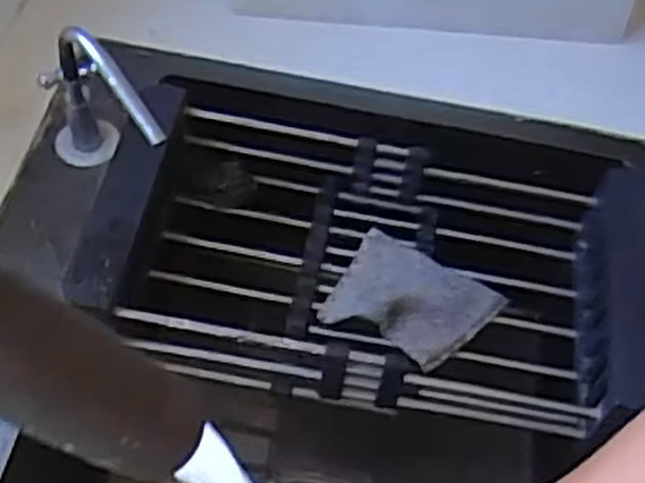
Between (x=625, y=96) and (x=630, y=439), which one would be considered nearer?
(x=630, y=439)

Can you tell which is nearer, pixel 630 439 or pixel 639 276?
pixel 630 439

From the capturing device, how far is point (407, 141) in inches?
26.01

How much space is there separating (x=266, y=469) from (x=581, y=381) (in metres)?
0.33

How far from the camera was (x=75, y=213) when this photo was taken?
1.977ft

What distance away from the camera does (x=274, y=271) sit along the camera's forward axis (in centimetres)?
66.8

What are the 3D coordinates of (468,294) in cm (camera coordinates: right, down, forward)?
(10.7, 3.9, 65.3)

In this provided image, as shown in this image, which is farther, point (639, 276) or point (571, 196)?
point (571, 196)

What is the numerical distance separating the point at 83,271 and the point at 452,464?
15.94 inches

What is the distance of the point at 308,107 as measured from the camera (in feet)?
2.18

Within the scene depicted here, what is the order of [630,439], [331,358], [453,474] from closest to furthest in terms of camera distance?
[630,439] → [331,358] → [453,474]

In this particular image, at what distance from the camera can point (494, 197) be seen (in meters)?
0.69

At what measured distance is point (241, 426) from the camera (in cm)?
84.1

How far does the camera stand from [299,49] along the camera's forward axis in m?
0.69

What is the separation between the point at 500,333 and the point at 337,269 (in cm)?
12.9

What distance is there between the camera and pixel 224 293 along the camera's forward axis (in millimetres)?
656

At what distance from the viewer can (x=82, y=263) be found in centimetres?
57.7

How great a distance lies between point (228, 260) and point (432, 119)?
186mm

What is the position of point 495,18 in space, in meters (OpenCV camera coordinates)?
(0.138, -0.177, 0.706)

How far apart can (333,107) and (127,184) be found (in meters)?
0.17

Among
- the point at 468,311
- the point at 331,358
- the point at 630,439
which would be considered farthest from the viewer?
the point at 468,311

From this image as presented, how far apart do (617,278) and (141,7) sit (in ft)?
1.34

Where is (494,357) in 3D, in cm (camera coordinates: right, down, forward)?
(12.4, 8.4, 64.1)
